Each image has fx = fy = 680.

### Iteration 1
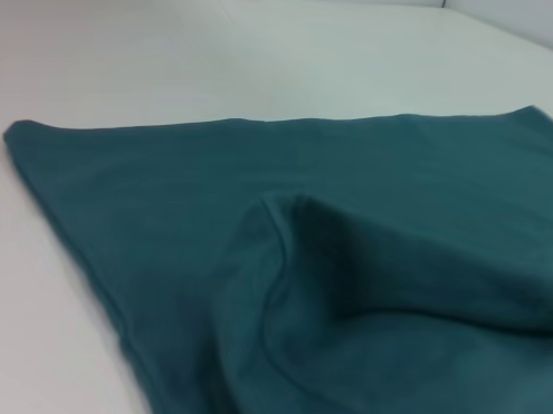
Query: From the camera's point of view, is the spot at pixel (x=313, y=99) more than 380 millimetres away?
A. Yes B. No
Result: A. Yes
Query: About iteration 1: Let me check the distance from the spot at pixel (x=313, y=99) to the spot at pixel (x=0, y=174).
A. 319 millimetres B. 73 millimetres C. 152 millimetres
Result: A. 319 millimetres

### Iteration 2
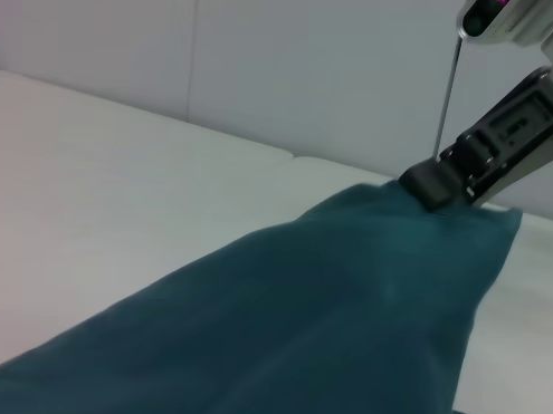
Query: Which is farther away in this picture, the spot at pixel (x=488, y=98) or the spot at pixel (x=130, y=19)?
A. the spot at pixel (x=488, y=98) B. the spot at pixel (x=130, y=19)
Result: B. the spot at pixel (x=130, y=19)

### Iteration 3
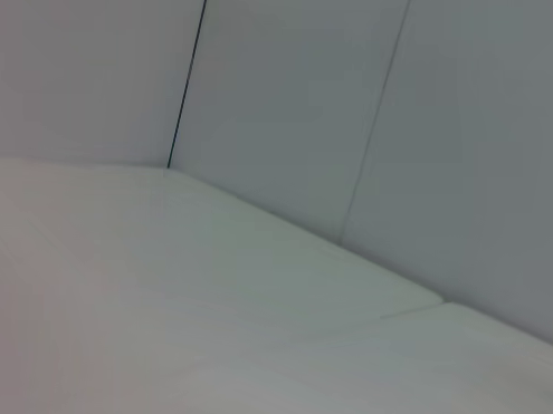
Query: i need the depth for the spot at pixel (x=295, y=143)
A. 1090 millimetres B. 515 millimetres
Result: A. 1090 millimetres
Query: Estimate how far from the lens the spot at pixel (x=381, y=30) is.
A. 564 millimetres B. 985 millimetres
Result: B. 985 millimetres
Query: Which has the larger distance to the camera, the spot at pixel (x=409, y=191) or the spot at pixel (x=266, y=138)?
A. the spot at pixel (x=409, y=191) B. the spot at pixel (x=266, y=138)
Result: B. the spot at pixel (x=266, y=138)
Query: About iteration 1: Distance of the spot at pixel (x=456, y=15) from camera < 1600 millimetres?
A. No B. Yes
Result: B. Yes
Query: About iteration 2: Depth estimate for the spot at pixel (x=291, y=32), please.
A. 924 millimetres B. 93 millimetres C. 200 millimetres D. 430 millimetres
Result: A. 924 millimetres
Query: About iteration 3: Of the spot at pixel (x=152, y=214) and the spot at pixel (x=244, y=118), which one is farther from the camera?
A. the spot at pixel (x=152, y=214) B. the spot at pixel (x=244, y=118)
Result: B. the spot at pixel (x=244, y=118)
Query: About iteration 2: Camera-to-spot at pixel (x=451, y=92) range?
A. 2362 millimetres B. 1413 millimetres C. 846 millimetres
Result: C. 846 millimetres
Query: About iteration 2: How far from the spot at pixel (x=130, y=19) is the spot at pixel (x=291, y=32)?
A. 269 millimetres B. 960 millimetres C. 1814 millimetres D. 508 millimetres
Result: A. 269 millimetres
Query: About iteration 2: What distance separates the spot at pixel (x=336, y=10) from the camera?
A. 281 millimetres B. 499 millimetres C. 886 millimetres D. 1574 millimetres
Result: C. 886 millimetres
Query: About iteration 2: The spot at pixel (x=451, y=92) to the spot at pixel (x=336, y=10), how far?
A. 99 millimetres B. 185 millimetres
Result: B. 185 millimetres
